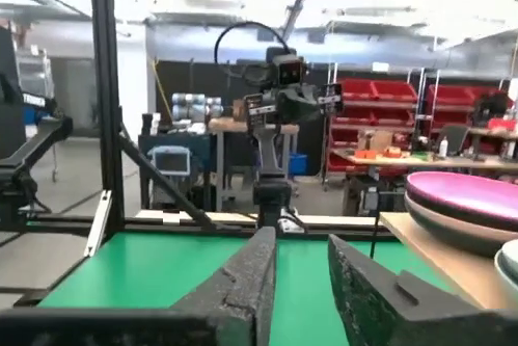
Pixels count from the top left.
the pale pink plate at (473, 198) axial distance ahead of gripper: 252mm.
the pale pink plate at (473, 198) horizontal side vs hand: Right.
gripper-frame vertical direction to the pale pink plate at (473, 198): Down.
